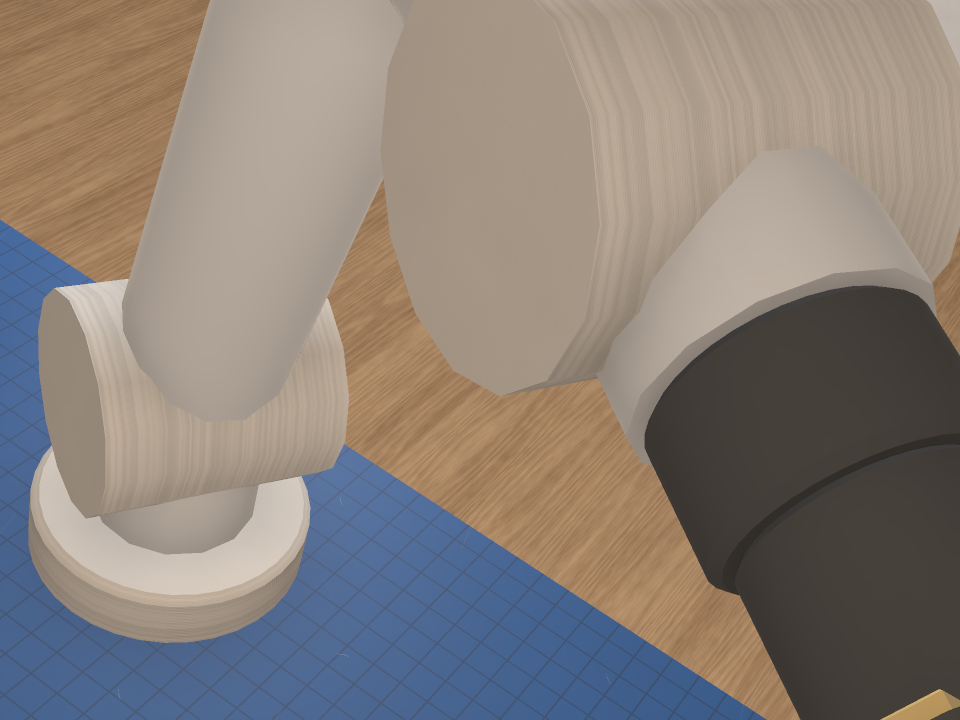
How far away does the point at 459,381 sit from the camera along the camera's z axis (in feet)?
7.181

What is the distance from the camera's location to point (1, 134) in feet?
7.784

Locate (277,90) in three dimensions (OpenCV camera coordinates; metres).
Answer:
(-0.067, -0.089, 0.510)

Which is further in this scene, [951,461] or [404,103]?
[404,103]

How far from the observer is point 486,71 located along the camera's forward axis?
1.201ft

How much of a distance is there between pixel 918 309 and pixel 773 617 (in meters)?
0.077

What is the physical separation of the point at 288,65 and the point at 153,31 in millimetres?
2304

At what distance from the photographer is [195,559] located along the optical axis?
29.26 inches

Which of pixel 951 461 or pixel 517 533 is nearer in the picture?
pixel 951 461

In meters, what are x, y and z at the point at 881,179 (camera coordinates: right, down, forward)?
(0.097, -0.044, 0.373)

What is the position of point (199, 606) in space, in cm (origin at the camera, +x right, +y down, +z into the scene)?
(-13.2, 11.6, 72.8)

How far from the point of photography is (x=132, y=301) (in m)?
0.647

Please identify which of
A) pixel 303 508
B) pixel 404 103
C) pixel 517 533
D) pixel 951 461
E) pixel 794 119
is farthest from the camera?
pixel 517 533

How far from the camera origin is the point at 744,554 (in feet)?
1.118

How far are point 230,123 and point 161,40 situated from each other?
7.375ft

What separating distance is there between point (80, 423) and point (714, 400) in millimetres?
418

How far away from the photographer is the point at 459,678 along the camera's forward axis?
2.529ft

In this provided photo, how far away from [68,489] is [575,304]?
439 mm

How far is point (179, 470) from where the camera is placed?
68.0 cm

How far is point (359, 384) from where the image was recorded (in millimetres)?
2135

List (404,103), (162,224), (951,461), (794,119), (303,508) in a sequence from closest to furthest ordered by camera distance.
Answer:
1. (951,461)
2. (794,119)
3. (404,103)
4. (162,224)
5. (303,508)

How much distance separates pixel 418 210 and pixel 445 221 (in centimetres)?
1.5

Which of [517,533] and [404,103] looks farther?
[517,533]
